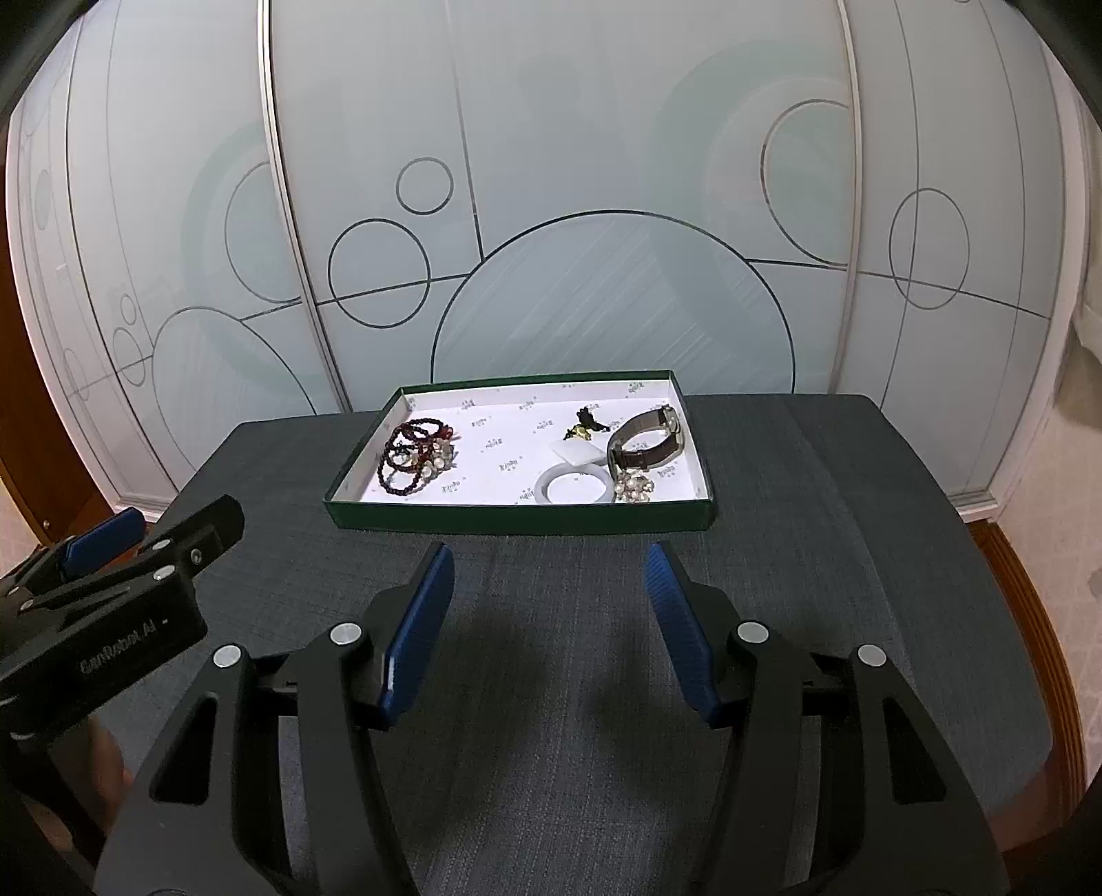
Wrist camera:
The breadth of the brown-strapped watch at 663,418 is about 7.5 cm.
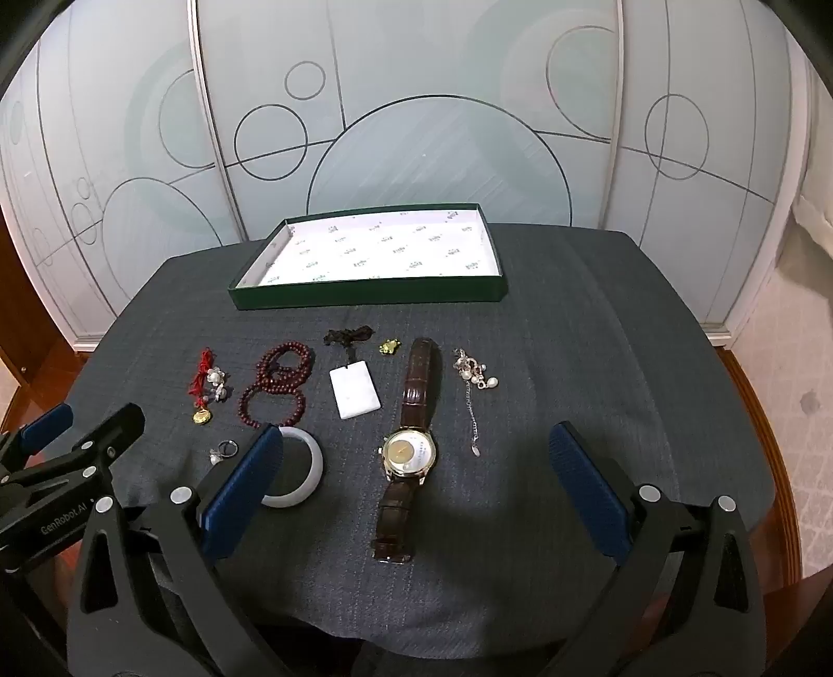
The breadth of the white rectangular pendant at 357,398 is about 3.4 cm.
